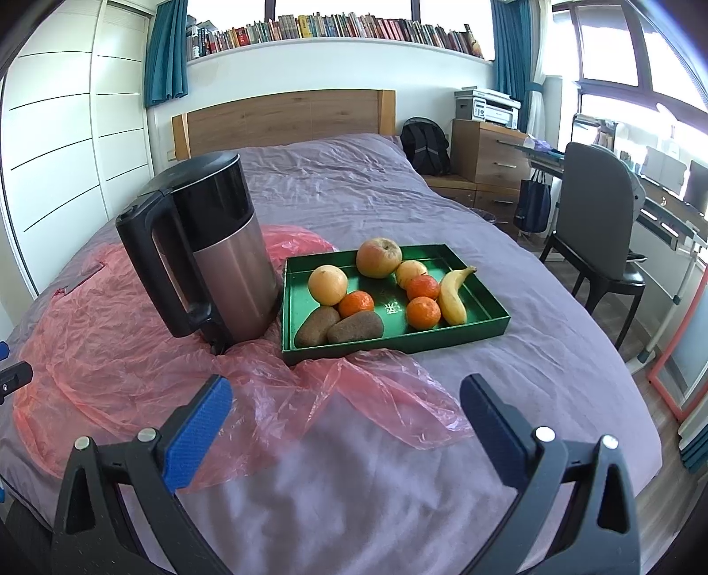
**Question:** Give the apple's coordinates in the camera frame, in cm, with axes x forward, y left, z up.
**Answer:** (41.4, -5.3, 6.0)

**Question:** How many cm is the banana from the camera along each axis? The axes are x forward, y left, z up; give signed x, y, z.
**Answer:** (35.8, -14.9, 0.3)

